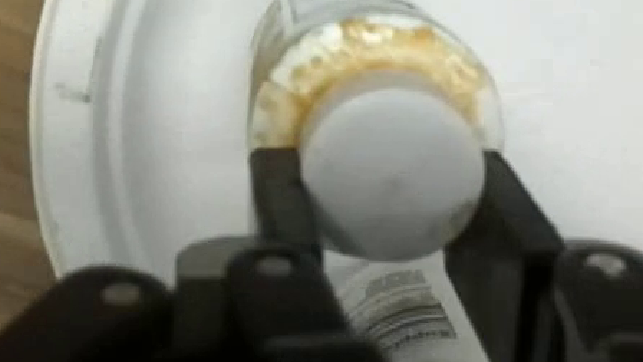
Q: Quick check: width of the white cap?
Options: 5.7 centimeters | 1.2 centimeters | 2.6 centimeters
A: 2.6 centimeters
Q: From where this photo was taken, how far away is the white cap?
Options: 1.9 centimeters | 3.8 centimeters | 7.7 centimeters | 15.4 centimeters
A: 15.4 centimeters
